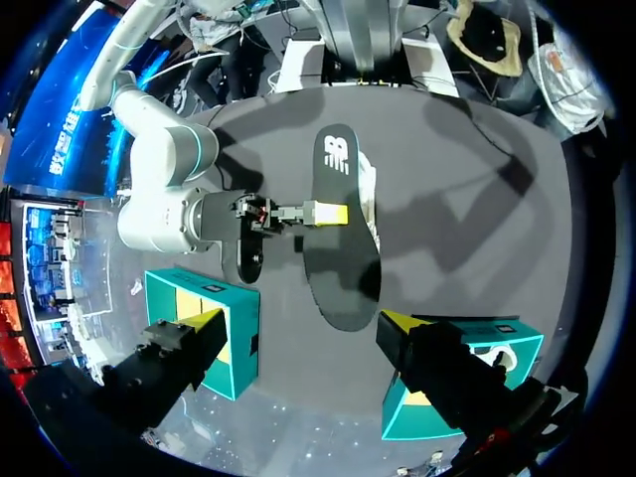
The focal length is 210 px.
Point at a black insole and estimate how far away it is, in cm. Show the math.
Position in the image: (341, 253)
Endpoints: (305, 235), (366, 223)
Size in the image = √((366 − 305)² + (235 − 223)²) = 62 px
Real size ≈ 7.2 cm
Distance from the camera = focal length × real size ÷ size in the image = 210 × 7.2 ÷ 62 = 24.4 cm
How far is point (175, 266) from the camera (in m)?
0.647
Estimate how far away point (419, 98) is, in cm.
43.1
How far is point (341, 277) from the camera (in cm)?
23.6
